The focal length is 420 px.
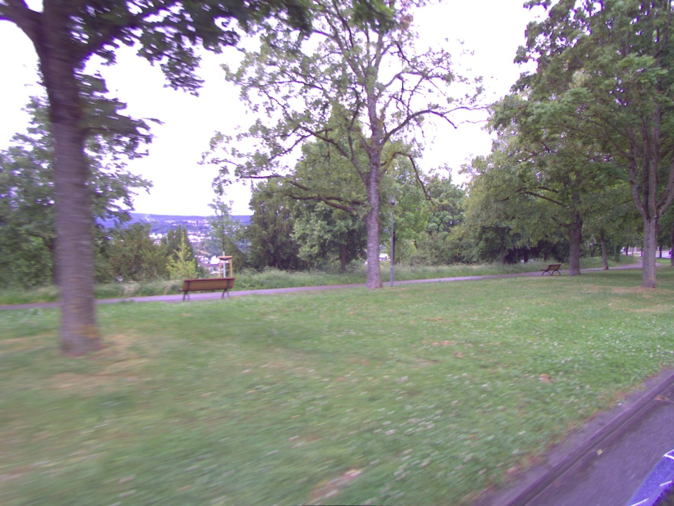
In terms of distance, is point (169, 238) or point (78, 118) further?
point (169, 238)

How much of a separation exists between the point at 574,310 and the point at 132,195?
17713mm

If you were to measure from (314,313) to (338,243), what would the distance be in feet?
65.4

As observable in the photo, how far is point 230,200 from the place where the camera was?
2133cm

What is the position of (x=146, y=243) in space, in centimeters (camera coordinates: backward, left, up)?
(-3796, 1715, 84)

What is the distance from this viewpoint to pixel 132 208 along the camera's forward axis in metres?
19.2

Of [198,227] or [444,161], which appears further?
[198,227]

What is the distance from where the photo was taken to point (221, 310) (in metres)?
8.62

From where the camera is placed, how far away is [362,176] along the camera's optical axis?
1400 cm

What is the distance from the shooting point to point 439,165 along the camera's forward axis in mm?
17698

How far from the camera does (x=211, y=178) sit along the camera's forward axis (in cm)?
1425

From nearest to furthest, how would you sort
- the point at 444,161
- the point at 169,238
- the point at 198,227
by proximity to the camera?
the point at 444,161
the point at 169,238
the point at 198,227

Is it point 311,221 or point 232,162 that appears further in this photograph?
point 311,221

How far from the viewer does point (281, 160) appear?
16831 millimetres

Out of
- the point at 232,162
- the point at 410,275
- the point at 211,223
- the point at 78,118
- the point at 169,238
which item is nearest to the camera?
the point at 78,118

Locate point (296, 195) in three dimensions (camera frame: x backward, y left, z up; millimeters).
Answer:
(-16396, 1582, 2166)

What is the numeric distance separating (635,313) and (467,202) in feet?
64.0

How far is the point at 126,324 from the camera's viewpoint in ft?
23.0

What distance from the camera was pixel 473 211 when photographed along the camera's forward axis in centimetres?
2498

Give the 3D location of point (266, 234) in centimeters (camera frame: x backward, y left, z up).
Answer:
(-3087, 522, 129)

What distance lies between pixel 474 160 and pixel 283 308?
18099 mm

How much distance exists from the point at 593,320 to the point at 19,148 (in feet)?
44.3

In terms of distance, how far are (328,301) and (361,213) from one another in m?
4.08
